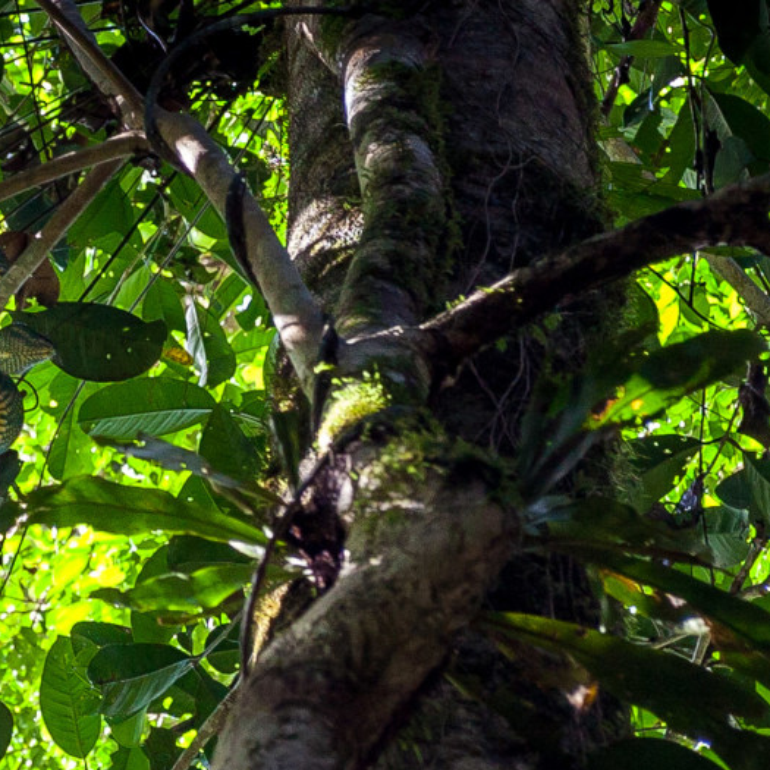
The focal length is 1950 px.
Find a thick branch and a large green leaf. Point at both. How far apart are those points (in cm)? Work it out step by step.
Thick branch: at (393, 176), depth ≈ 164.3 cm
Large green leaf: at (135, 511), depth ≈ 150.8 cm
Gap across the image ≈ 35.3 cm
Depth gap = 164.3 − 150.8 = 13.5 cm
Total distance = √(gap across the image² + depth gap²) = √(35.3² + 13.5²) = 37.8 cm
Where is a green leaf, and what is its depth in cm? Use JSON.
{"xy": [646, 673], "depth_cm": 138.9}
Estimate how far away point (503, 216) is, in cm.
174.1
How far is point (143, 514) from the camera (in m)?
1.502
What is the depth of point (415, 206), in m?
1.617
